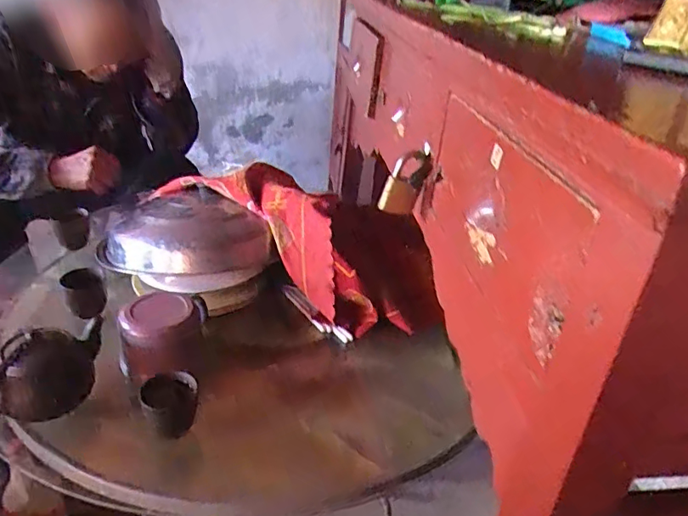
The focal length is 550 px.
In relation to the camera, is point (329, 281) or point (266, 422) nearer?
point (266, 422)

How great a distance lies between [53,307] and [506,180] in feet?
2.518

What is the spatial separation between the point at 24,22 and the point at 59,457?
1.054 meters

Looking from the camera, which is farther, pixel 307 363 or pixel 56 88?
pixel 56 88

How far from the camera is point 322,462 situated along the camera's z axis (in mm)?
685

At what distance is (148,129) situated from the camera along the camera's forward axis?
1400 millimetres

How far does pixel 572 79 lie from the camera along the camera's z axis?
71.8 cm

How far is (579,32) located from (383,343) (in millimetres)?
535

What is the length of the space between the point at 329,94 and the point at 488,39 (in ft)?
4.748

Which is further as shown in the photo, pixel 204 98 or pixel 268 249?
pixel 204 98

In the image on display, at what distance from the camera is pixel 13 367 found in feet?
1.996

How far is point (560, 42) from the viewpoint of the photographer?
687mm

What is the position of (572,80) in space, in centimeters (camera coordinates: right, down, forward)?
(30.0, -23.4, 71.8)

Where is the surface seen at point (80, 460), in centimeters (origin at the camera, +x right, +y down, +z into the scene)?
(-31.2, 24.0, 64.4)

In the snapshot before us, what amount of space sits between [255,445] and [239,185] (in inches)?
16.11

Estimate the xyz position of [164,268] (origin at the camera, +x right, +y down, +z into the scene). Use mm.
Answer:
(-268, 16, 813)

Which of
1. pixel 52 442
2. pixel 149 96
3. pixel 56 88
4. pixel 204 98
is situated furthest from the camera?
pixel 204 98

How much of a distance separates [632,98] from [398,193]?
10.01 inches

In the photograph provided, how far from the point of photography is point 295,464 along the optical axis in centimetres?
68.4

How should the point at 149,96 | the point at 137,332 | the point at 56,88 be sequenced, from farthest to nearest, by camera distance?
the point at 56,88, the point at 149,96, the point at 137,332

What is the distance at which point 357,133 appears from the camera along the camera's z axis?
3.908 feet

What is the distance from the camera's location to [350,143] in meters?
1.210

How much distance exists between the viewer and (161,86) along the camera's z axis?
133.1 cm
